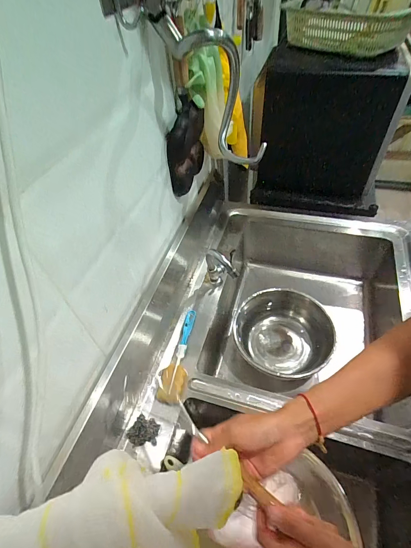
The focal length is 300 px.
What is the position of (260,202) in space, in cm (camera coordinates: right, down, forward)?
(19.2, -25.1, 104.2)

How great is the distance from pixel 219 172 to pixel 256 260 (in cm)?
34.1

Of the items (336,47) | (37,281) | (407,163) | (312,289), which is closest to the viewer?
(37,281)

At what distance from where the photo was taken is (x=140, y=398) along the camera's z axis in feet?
1.87

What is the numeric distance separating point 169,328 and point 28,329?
34.8 centimetres

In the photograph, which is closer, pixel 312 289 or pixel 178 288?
pixel 178 288

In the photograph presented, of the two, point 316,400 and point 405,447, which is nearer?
point 316,400

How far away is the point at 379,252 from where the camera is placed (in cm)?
86.6

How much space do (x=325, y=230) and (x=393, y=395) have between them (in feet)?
2.02

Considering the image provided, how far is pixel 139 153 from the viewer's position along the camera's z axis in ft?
1.82

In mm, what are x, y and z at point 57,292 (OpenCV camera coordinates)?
(-190, 23, 381)

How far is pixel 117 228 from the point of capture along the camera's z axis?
19.07 inches

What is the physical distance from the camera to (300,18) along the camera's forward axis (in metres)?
0.80

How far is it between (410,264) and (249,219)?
0.45 meters

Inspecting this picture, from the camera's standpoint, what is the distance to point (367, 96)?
0.77 meters

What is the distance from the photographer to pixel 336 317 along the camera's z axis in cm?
95.1

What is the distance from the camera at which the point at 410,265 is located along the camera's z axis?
2.438ft

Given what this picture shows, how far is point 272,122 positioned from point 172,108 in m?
0.34

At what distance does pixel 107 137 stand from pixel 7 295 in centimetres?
29.4

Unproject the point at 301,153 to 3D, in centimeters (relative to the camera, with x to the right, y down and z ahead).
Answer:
(30.2, -37.9, 93.5)

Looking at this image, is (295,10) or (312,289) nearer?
(295,10)

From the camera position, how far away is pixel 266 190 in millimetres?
1007

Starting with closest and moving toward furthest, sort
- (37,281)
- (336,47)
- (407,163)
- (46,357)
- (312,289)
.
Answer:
(37,281)
(46,357)
(336,47)
(312,289)
(407,163)
